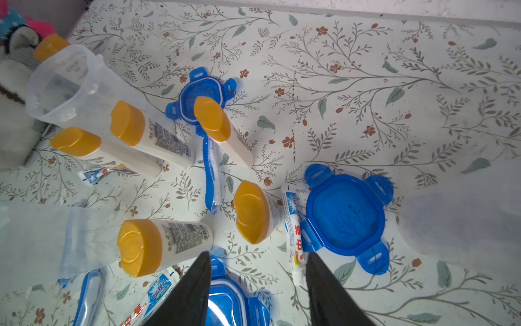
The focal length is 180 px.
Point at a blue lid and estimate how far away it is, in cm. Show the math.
Position in the image: (344, 224)
Opposite edges: (307, 216), (384, 222)
Size in the image = √((384 − 307)² + (222 − 216)²) = 77 px
Actual size ≈ 8.6 cm
Distance = focal length × actual size / size in the image = 180 × 8.6 / 77 = 20.1 cm
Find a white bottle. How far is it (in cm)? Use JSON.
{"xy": [80, 144], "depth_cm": 18.5}
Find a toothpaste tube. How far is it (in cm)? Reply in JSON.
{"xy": [292, 221], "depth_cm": 21.4}
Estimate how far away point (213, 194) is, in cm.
24.7
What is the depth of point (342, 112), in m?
0.260
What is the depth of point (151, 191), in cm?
28.6
